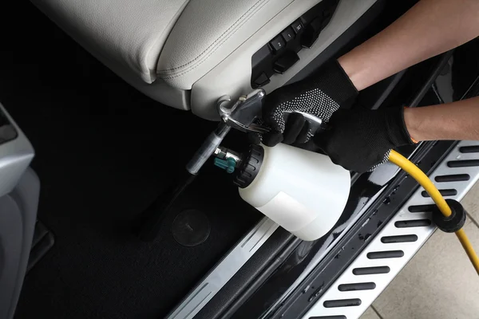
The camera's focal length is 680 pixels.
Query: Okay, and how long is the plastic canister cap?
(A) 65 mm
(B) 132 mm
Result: (A) 65 mm
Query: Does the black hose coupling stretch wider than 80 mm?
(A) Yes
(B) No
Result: (B) No
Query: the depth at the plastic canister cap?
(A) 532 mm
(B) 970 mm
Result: (B) 970 mm
